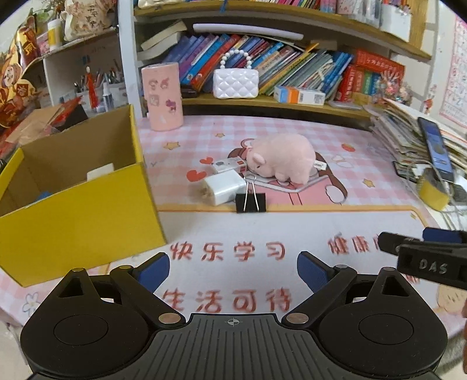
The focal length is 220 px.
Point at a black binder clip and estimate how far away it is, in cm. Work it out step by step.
Position in the image: (250, 202)
Edge pixels: (235, 195), (265, 193)
Apparent size = √((265 − 235)² + (195 − 193)²) = 30 px
True size ≈ 4.0 cm
Distance = focal length × true size / apparent size = 220 × 4.0 / 30 = 29.3 cm
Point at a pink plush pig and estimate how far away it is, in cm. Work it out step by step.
Position in the image: (280, 159)
Edge pixels: (247, 151), (314, 162)
Apparent size = √((314 − 247)² + (162 − 151)²) = 68 px
True size ≈ 10.3 cm
Distance = focal length × true size / apparent size = 220 × 10.3 / 68 = 33.3 cm
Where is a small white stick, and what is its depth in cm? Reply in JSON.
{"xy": [229, 164], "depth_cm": 35.4}
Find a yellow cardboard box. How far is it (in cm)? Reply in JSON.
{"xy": [79, 216], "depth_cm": 16.9}
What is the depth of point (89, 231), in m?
0.185
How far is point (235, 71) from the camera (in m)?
0.505
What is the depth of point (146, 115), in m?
0.582
